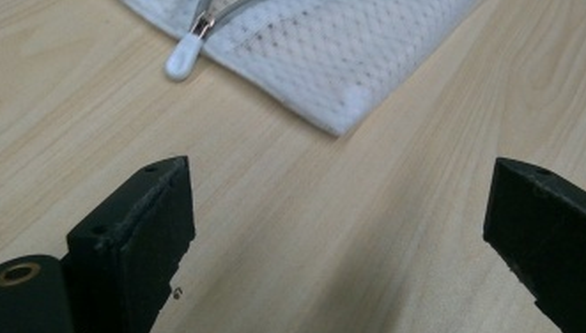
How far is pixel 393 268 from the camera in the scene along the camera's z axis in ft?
0.419

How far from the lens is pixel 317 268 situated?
126mm

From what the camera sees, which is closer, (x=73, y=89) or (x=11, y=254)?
(x=11, y=254)

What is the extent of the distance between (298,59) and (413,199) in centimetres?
7.7

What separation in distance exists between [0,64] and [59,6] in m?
0.037

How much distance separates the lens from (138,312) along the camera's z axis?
69 millimetres

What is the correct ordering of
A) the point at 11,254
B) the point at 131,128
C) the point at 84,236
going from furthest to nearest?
the point at 131,128, the point at 11,254, the point at 84,236

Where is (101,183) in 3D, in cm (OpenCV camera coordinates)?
(-6.5, 0.6, 13.2)

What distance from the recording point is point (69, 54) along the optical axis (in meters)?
0.156

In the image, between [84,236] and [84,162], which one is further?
[84,162]

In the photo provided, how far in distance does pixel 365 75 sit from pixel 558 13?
0.125 m

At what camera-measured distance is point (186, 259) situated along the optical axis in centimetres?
12.3

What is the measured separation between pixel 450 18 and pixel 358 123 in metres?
0.085

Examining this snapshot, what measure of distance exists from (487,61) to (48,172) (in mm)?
188

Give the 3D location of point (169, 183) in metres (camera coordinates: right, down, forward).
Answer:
(-0.026, 0.003, 0.082)

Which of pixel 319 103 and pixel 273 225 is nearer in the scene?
pixel 273 225

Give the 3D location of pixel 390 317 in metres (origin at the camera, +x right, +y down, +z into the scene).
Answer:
(0.031, 0.047, 0.120)

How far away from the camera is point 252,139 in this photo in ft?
0.478

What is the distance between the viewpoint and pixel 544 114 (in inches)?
6.51

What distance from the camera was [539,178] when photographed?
3.12 inches

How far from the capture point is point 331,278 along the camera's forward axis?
12.4 cm

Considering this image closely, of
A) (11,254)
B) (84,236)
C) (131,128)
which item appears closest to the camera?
(84,236)

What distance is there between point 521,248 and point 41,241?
134mm
